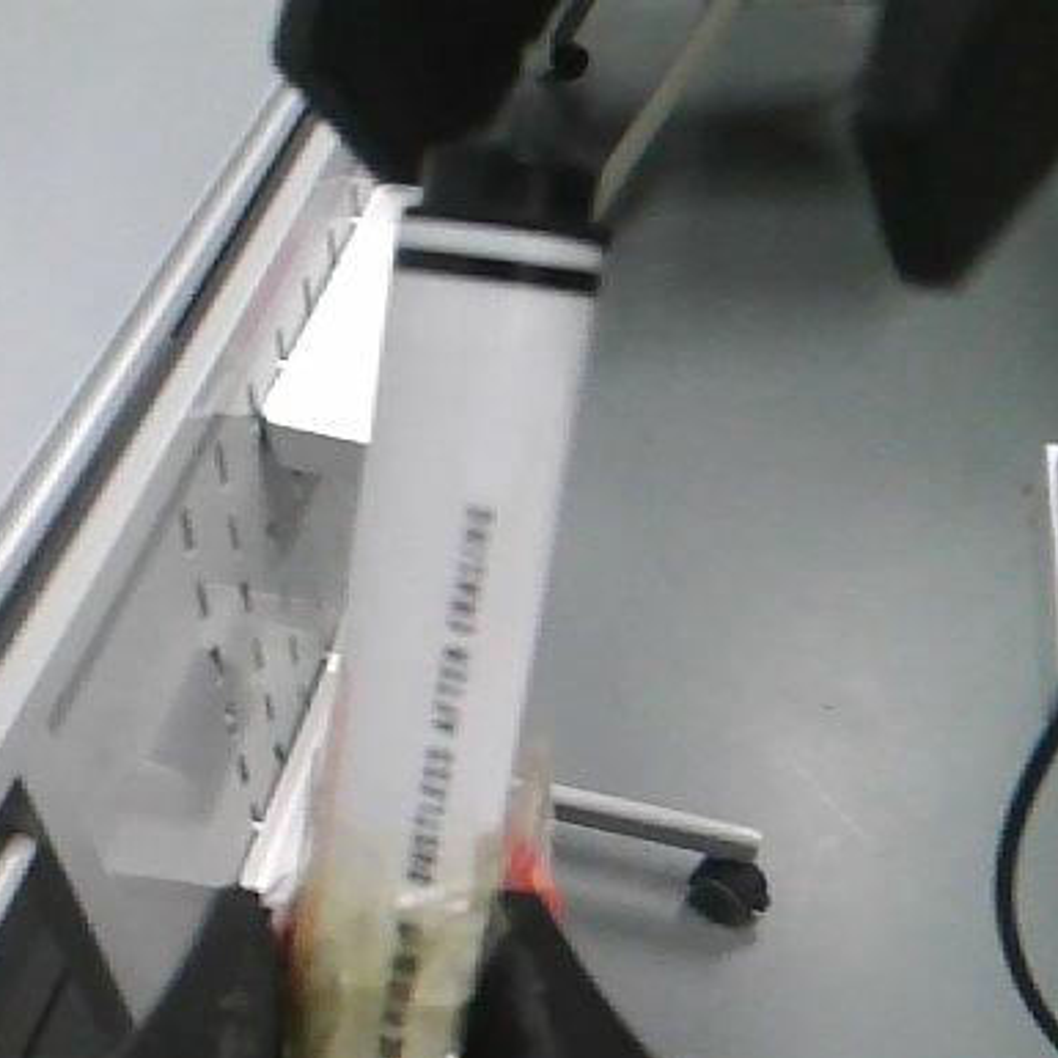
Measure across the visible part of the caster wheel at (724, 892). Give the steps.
Actual span ~ 6.3 cm
Edges: (691, 889), (768, 898)
Span in the image = sqrt((768 - 691)**2 + (898 - 889)**2) = 78 px
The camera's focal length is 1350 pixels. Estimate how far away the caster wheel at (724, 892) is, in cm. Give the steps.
Distance from the camera = focal length * actual span / span in the image = 1350 * 6.3 / 78 = 109.0 cm
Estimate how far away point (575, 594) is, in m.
1.419
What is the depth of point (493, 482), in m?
0.095
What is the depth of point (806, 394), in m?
1.601
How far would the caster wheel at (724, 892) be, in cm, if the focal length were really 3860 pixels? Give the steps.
Distance from the camera = focal length * actual span / span in the image = 3860 * 6.3 / 78 = 311.8 cm
